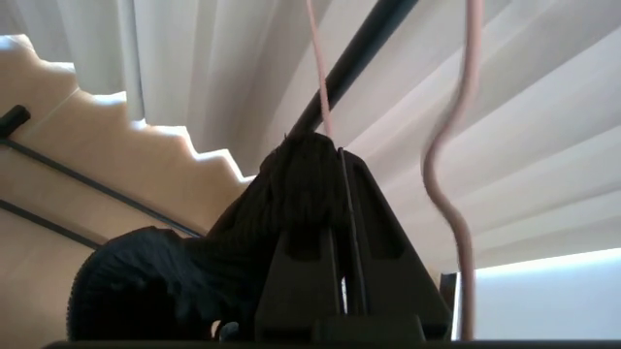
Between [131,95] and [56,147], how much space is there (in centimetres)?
30.8

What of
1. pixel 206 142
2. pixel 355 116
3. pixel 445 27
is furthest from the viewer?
pixel 206 142

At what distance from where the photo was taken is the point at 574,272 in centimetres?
95.6

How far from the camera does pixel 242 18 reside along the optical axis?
2.323ft

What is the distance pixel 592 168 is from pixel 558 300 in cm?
49.5

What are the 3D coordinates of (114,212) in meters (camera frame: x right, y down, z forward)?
(-0.630, 0.120, 1.027)

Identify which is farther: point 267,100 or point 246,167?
point 246,167

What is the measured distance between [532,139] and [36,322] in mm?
1332

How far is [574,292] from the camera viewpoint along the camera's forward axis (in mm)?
931

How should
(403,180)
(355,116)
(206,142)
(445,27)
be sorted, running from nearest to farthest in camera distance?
(445,27)
(355,116)
(403,180)
(206,142)

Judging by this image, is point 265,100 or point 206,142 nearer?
point 265,100

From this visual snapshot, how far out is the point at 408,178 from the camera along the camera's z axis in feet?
3.100

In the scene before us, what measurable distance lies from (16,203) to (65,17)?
0.560 meters

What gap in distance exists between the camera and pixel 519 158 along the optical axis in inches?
29.34

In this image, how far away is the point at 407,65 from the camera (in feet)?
2.160

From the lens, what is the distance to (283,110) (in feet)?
2.885

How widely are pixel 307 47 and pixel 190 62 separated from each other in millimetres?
394

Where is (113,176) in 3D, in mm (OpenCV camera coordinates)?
(-660, 3, 1065)

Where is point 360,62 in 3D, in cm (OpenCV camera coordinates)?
(3.8, -8.2, 22.8)

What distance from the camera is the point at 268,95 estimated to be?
0.882 metres

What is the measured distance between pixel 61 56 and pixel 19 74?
0.172 meters

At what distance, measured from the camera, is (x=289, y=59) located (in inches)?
29.49
